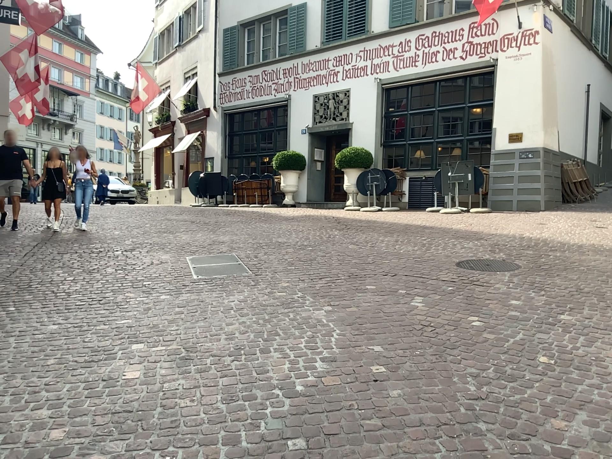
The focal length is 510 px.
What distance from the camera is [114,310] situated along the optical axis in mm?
4445

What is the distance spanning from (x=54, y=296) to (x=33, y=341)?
1194 mm

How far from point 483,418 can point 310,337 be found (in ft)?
4.85

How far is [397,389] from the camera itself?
2943 millimetres

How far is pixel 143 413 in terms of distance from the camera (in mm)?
2689

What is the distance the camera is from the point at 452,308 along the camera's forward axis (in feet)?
14.8

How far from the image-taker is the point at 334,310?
4.48m

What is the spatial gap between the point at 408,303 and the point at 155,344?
7.51ft

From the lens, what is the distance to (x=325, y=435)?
2473 mm

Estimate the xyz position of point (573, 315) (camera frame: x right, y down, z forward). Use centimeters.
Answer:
(224, 70, 418)

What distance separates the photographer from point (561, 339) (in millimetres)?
3658

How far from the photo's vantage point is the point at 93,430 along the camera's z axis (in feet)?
8.30

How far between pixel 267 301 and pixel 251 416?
2132 millimetres

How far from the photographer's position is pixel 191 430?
2.52m

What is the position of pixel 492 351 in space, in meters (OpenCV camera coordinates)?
(1.31, 0.83, 3.49)

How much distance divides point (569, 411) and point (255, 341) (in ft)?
6.65

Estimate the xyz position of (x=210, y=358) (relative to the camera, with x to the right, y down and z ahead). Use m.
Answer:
(-0.61, 0.86, 3.41)
